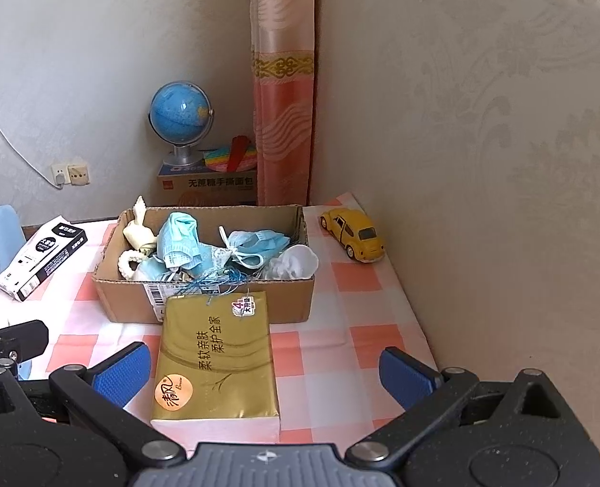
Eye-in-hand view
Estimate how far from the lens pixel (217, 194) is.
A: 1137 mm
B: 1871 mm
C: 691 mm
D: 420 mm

A: 1137 mm

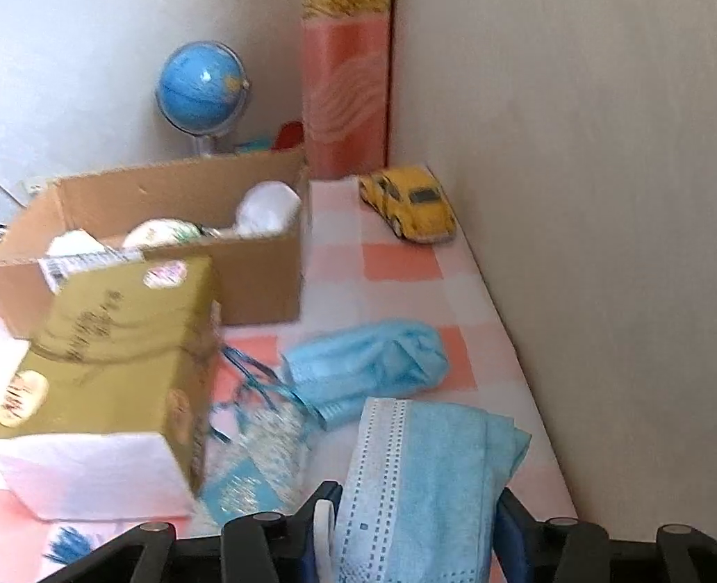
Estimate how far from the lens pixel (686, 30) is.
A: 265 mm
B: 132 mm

B: 132 mm

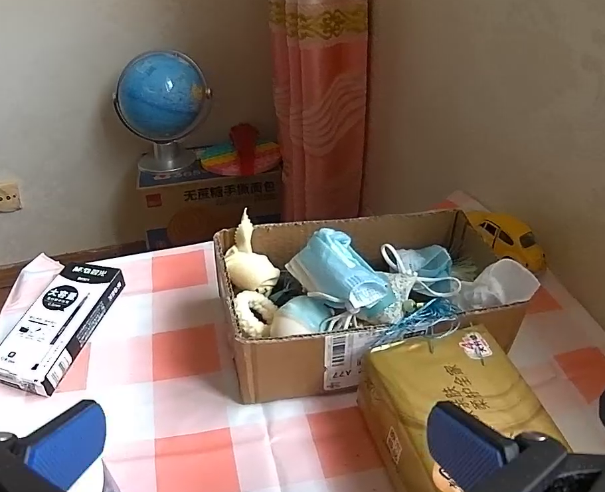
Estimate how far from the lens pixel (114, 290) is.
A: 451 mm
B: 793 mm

A: 451 mm

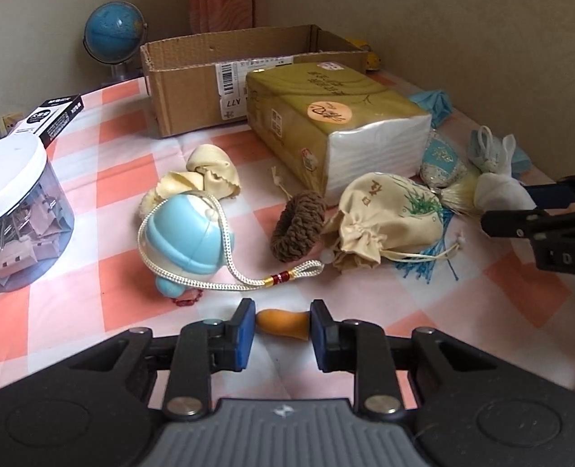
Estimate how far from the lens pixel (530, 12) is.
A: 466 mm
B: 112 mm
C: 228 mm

C: 228 mm

